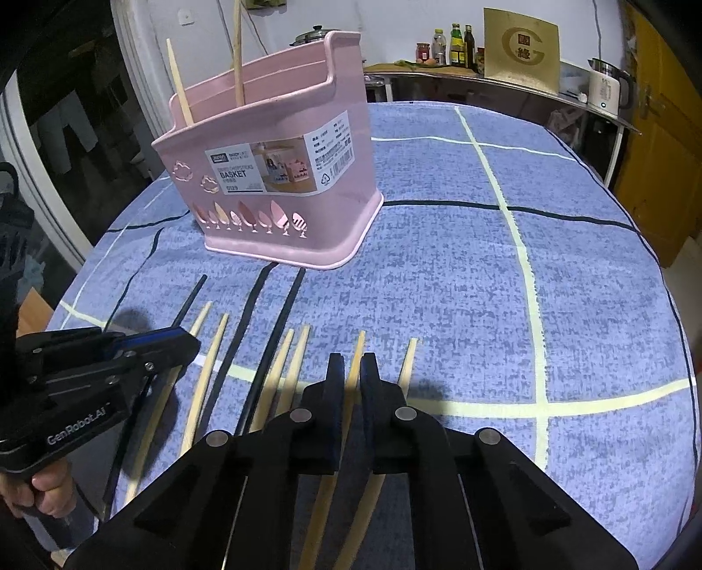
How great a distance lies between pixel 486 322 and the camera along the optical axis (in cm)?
12.8

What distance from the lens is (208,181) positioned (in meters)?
0.151

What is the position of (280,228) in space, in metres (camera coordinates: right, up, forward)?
(-0.044, 0.042, 0.165)

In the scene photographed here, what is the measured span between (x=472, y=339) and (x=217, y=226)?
0.643 ft

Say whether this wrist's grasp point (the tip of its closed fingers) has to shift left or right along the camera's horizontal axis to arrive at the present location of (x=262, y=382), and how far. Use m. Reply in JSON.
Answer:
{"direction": "left", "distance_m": 0.046}

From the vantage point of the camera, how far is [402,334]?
5.26 inches

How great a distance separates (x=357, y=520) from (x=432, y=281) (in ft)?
0.425

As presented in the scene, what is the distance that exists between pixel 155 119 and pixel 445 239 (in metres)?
1.309

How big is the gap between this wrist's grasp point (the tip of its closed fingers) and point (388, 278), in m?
0.058

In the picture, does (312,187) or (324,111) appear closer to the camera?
(324,111)

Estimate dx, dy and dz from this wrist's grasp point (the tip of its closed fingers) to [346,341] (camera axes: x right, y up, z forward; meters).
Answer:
(-0.002, 0.012, 0.008)

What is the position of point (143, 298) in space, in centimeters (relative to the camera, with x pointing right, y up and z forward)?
(-18.4, -0.3, 19.0)

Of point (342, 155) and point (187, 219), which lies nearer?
point (342, 155)

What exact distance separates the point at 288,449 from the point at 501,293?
13.3 centimetres

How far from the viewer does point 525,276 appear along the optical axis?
140 millimetres

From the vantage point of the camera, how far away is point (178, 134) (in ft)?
0.396

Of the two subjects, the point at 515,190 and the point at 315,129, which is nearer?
the point at 315,129

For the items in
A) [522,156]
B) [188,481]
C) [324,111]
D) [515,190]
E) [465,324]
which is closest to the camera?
[188,481]

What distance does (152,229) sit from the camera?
0.878 feet

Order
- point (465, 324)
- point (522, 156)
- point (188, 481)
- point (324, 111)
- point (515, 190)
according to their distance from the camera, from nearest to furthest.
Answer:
point (188, 481) → point (324, 111) → point (465, 324) → point (515, 190) → point (522, 156)

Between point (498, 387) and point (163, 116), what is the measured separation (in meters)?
1.318

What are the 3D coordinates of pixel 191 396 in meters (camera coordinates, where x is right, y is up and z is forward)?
(-0.092, -0.059, 0.130)

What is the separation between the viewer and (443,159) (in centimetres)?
24.6

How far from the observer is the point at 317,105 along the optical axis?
103 millimetres

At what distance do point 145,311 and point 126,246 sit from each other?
16.4cm

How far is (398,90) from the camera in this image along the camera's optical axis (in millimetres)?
889

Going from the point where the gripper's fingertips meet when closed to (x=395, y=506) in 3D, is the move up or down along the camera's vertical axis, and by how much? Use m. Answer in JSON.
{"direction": "down", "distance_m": 0.051}
